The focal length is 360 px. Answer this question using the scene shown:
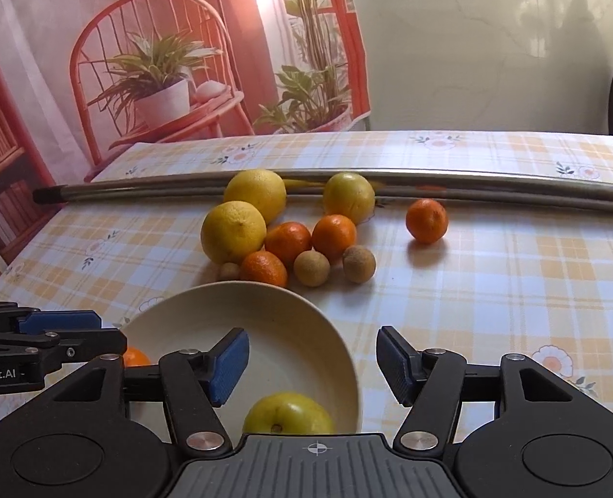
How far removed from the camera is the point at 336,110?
44.39 inches

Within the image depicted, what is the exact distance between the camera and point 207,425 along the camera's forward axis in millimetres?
63

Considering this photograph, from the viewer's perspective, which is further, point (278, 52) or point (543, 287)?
point (278, 52)

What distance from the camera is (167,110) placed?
774 millimetres

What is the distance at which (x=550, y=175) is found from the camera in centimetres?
32.3

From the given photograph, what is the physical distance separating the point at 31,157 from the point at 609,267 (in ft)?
3.064

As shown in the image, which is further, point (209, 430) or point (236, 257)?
point (236, 257)

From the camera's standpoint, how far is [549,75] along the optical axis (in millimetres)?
1021

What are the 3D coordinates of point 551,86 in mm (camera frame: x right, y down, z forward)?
(923, -615, 1045)

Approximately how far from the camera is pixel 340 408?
18.7 cm

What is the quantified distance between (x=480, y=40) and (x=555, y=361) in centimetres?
127.6

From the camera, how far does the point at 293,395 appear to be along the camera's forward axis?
17.2 cm

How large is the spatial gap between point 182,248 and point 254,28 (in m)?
0.746

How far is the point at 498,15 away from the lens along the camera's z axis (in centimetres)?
95.7

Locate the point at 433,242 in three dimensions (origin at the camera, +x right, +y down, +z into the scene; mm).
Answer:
(102, -6, 283)

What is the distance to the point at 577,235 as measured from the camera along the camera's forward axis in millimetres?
253

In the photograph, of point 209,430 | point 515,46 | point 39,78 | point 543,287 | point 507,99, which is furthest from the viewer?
point 507,99

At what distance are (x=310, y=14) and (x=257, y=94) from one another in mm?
304

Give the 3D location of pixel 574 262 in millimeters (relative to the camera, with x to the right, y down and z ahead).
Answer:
(214, 11, 234)

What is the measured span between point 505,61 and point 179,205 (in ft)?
4.125

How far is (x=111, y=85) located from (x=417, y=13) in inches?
40.41

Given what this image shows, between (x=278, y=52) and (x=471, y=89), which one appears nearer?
(x=278, y=52)

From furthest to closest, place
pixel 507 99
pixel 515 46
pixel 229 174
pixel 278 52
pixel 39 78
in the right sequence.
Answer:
pixel 507 99 > pixel 515 46 > pixel 278 52 > pixel 39 78 > pixel 229 174
